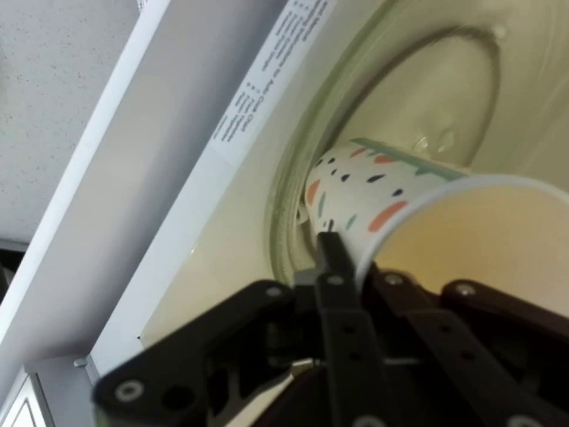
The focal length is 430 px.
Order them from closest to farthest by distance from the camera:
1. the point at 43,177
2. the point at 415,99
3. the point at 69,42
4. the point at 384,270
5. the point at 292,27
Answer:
the point at 384,270, the point at 292,27, the point at 415,99, the point at 69,42, the point at 43,177

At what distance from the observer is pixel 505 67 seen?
31.0 centimetres

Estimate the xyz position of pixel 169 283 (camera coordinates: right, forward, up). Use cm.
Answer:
(-6.2, 23.1, -3.8)

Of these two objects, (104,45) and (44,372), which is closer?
(44,372)

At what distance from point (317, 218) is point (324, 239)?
0.127 feet

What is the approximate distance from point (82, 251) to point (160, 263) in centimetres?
4.5

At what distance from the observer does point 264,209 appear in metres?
0.241

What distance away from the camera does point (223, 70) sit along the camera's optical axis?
0.753ft

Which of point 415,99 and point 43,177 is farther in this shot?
point 43,177

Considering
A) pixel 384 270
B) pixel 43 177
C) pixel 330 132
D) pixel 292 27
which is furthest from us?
pixel 43 177

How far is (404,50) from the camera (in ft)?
0.782

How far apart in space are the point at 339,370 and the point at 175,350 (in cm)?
3.6

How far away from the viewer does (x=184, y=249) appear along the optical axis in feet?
0.748

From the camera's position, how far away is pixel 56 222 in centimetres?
22.3

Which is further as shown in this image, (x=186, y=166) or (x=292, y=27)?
(x=186, y=166)

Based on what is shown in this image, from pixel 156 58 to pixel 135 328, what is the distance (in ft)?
0.476

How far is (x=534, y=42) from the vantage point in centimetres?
31.2

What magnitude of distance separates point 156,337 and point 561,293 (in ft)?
0.652

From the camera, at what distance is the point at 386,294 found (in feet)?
0.401

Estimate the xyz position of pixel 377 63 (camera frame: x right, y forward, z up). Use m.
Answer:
(0.047, 0.227, 0.077)

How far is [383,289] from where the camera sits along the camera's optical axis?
0.125m

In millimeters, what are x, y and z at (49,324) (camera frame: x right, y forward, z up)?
(-140, 251, -66)

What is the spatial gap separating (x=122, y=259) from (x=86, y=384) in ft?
0.249
